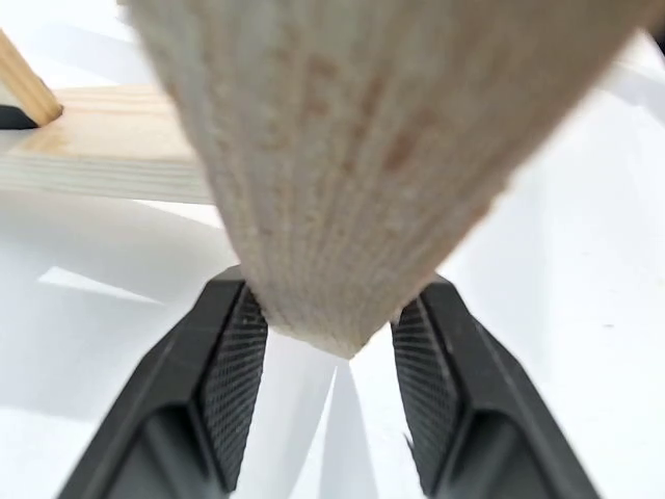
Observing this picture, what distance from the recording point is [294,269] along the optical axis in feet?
0.200

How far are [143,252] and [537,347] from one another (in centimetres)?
18.5

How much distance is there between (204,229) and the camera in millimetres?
152

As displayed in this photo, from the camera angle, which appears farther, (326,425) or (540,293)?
(540,293)

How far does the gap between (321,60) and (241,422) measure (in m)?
0.069

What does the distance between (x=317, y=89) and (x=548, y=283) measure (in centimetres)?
17.9

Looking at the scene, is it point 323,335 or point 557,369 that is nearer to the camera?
point 323,335

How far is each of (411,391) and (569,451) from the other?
1.09 inches

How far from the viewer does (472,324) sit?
0.062 meters

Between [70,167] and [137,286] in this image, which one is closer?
[70,167]

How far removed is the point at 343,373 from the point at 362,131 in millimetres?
108

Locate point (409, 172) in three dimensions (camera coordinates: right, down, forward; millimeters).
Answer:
(10, -11, 41)

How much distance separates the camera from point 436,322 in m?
0.062

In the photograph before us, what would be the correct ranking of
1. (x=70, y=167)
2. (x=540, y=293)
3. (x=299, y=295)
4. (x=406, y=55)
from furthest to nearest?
1. (x=540, y=293)
2. (x=70, y=167)
3. (x=299, y=295)
4. (x=406, y=55)

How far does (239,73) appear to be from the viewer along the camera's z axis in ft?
0.119

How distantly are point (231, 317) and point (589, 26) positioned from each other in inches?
2.69

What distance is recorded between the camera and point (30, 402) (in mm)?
105

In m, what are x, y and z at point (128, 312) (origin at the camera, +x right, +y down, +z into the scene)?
(-0.081, 0.022, 0.126)

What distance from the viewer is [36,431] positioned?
0.332ft

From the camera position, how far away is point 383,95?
0.036 metres

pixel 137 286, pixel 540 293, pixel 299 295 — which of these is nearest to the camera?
pixel 299 295

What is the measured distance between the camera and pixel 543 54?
0.112 ft

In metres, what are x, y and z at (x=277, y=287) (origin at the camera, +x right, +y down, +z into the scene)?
(-0.011, 0.007, 0.069)
